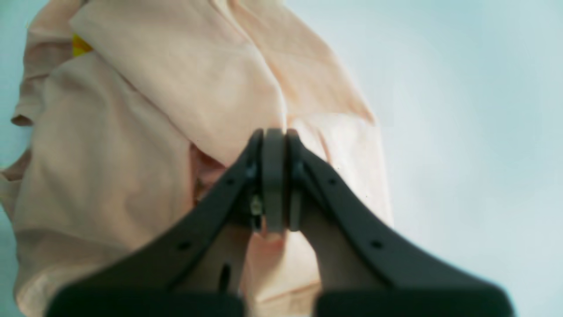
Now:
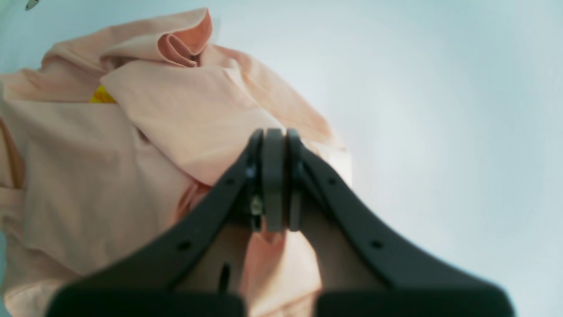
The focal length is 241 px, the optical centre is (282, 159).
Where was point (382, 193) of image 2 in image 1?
[407, 95]
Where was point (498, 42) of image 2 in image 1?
out of view
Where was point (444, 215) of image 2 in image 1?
[486, 108]
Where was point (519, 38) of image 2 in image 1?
out of view
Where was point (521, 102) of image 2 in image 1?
out of view
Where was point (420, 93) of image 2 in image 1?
out of view
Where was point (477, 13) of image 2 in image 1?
out of view
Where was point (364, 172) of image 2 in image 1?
[382, 76]
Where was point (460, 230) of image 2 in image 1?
[508, 122]
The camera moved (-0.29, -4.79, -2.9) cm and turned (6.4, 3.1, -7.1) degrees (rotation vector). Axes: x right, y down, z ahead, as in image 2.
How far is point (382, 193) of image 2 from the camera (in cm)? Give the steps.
Same point in image 1: (407, 95)
Lens distortion: small
Corrected for the turn = (407, 95) rotated by (-6.4, -3.1, 7.1) degrees = (394, 139)
Disparity in y = 139 - 193 = -54 px
Pixels from centre = 139 - 159 = -20 px
Depth = (focal length * move down - pixels from centre * move ahead) / disparity = (241 * (-4.79) - (-20) * (-2.9)) / (-54) = (-1154.39 - 58) / (-54) = -1212.39 / (-54) = 22.5 cm
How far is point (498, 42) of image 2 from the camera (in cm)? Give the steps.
Same point in image 1: out of view, so can't triangulate
Estimated depth: about 25.3 cm
